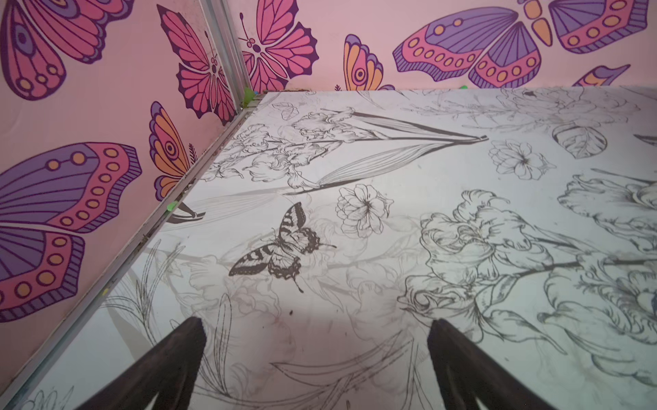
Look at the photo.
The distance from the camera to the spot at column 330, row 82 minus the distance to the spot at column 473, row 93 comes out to 9.3 centimeters.
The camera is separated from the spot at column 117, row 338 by 17.1 centimeters.
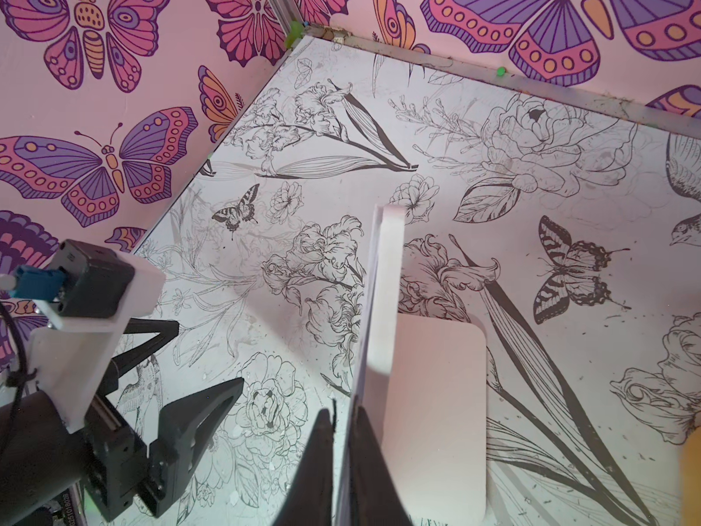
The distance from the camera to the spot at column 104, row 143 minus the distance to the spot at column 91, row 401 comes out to 28.5 centimeters.
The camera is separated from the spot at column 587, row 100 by 33.0 centimeters.
